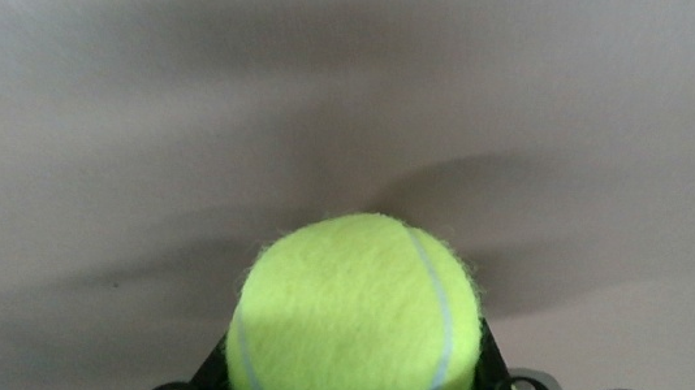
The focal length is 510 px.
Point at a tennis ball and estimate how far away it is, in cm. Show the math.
Pixel: (354, 337)
Opposite edges: (227, 341), (479, 341)
Apparent size = 479 - 227 = 252 px
Real size ≈ 6.4 cm
Distance = focal length * real size / apparent size = 510 * 6.4 / 252 = 13.0 cm
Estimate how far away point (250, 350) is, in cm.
12.1
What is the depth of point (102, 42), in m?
0.155
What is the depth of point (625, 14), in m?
0.154
